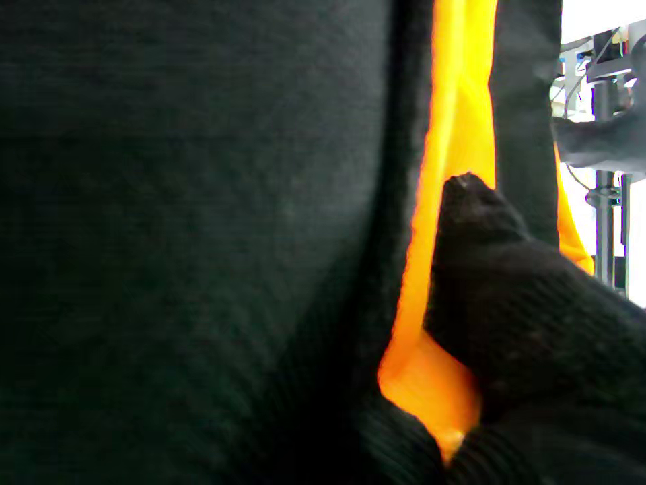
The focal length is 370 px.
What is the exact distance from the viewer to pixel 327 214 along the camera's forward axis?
0.209ft

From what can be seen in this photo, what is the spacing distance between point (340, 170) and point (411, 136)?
1.8 centimetres

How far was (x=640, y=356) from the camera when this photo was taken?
0.06 metres

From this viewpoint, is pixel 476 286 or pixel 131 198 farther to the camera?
pixel 476 286

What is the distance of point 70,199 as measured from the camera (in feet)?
0.15

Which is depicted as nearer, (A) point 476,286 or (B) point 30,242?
(B) point 30,242

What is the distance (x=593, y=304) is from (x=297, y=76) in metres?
0.06

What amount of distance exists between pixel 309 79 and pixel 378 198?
25mm

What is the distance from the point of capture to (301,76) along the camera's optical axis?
63 mm

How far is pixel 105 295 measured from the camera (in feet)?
0.16

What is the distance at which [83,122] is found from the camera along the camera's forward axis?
0.05 metres

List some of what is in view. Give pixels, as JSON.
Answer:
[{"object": "fabric", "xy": [450, 168]}]

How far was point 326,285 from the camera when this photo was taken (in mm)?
63

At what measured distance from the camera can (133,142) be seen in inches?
2.00

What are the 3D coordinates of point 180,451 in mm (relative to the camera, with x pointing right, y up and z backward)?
(-20, -29, -49)

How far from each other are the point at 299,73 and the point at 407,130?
24 mm

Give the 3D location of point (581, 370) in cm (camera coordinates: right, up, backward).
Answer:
(4.0, -2.0, -5.9)
